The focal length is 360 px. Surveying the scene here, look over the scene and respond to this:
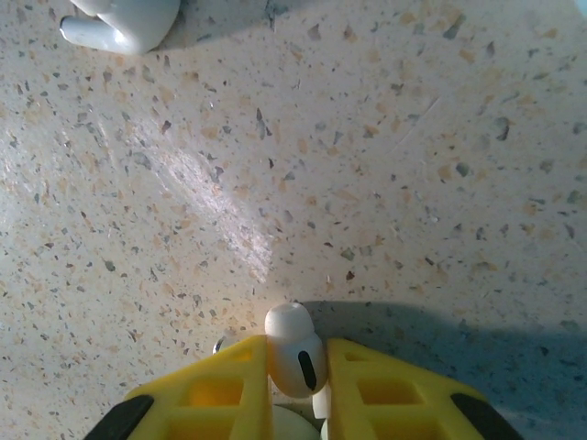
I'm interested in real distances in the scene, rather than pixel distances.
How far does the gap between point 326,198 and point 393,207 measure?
0.02 m

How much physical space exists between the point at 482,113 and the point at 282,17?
4.6cm

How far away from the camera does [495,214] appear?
0.249 ft

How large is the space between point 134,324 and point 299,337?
0.191 feet

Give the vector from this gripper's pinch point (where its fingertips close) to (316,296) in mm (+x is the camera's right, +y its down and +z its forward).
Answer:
(4, -16, 0)

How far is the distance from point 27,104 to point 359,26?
0.305ft

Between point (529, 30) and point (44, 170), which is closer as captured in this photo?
point (529, 30)

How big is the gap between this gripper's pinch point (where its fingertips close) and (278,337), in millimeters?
10

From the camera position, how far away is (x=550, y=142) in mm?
70

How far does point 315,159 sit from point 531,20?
48 millimetres

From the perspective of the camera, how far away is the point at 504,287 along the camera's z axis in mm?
80

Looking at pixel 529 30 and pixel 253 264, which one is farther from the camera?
pixel 253 264

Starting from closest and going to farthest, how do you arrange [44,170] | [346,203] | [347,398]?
[347,398]
[346,203]
[44,170]

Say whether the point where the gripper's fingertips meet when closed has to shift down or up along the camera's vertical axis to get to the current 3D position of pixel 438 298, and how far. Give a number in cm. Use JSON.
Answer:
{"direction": "up", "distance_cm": 1.7}

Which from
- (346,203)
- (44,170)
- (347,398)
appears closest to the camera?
(347,398)

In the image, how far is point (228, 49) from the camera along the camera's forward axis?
0.08 m

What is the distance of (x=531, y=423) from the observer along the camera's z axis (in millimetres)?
87

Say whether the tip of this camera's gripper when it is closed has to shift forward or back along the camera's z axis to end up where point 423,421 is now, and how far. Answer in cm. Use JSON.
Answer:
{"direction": "back", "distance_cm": 3.5}

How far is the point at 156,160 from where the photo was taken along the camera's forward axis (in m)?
0.09

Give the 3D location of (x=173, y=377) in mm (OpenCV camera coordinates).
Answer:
(-24, 30, 70)

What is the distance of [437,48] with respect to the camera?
2.77 inches

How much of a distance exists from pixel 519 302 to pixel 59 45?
0.13 m

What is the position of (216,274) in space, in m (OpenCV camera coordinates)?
(-0.022, 0.014, 0.100)

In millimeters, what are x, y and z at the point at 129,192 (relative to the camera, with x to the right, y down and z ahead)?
(-46, -9, 100)

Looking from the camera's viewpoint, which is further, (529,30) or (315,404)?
(315,404)

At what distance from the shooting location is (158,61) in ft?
0.28

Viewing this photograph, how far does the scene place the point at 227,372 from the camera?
7.2cm
